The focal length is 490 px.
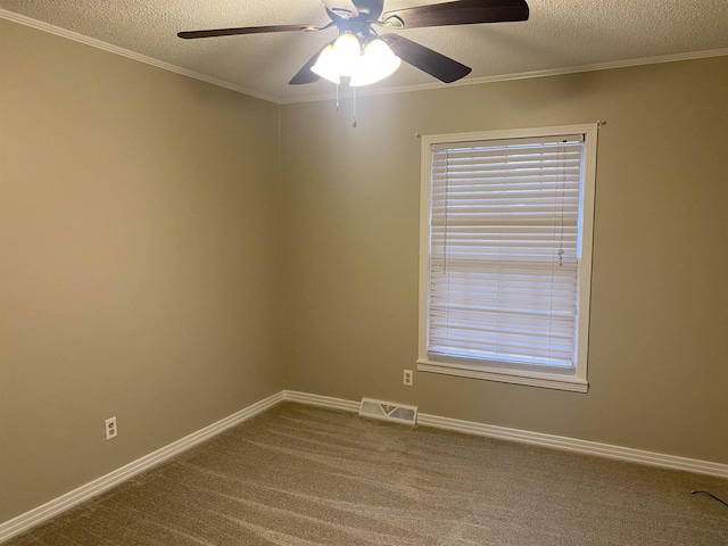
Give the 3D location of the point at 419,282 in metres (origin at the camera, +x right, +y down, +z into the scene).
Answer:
(0.40, 0.07, 3.54)

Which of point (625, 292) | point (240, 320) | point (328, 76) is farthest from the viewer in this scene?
point (240, 320)

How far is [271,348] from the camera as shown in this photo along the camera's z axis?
398 centimetres

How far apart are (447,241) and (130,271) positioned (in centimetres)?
204

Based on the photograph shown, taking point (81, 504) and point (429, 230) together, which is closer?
point (81, 504)

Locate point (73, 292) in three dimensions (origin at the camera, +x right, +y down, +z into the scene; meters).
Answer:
(-1.50, 0.10, 2.53)

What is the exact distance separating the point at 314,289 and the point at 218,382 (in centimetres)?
101

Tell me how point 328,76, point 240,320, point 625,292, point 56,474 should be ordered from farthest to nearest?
point 240,320, point 625,292, point 56,474, point 328,76

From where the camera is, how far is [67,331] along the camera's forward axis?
8.27 feet

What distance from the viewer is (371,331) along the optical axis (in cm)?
376

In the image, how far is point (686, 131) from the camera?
281 centimetres

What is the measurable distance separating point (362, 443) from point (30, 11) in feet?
9.75

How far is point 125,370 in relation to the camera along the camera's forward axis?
9.27 feet

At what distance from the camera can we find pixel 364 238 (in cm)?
370

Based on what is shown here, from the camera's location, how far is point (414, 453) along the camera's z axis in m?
3.18

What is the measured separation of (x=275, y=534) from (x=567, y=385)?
1996mm

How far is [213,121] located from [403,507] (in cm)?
266

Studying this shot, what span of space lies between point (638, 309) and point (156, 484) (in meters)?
3.02

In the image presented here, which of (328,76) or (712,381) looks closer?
(328,76)

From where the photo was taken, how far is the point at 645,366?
118 inches

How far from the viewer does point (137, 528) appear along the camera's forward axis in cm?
238

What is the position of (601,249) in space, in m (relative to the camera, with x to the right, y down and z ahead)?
(1.47, -0.14, 3.04)
